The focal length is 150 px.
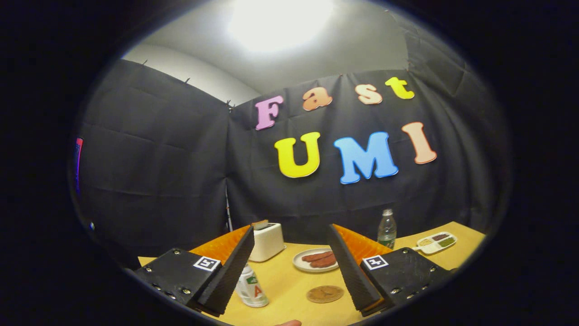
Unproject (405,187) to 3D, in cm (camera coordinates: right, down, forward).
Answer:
(60.7, 11.9, 64.5)

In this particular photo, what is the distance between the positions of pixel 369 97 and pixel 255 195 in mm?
1105

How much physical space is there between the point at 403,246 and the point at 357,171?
515 millimetres

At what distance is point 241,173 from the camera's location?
101.9 cm

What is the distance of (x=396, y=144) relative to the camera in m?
0.71

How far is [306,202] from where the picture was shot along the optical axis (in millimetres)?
829

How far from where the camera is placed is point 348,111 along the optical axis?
2.780 ft

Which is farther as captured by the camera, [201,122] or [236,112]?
[236,112]

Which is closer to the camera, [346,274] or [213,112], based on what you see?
[346,274]

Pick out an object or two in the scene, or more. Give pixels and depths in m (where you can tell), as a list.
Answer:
- round brown coaster (325, 293)
- white divided tray (437, 242)
- small white container (252, 288)
- white toaster (268, 241): 0.507 m
- clear plastic bottle (387, 228)
- yellow table (284, 283)

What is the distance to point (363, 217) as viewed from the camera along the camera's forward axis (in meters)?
0.69

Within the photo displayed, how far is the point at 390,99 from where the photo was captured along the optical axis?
74.9 cm

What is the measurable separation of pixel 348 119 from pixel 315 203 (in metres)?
0.62

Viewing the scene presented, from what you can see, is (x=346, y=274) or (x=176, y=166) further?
(x=176, y=166)

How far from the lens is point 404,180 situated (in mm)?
653

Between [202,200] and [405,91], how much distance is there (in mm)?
1666

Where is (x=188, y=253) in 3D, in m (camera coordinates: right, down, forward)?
(-0.072, 0.066, 0.064)

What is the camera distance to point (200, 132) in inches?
35.19
